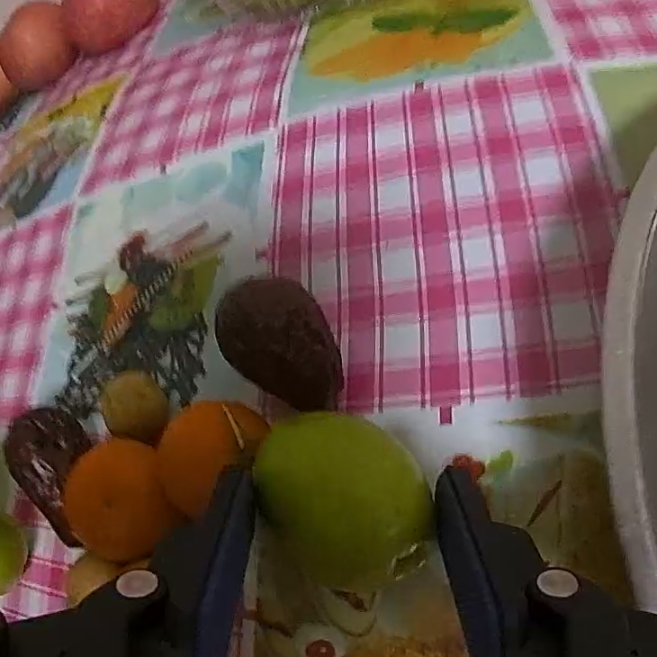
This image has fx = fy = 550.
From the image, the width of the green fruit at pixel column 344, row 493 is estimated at 4 centimeters.
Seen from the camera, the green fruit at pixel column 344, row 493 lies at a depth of 11 centimeters.
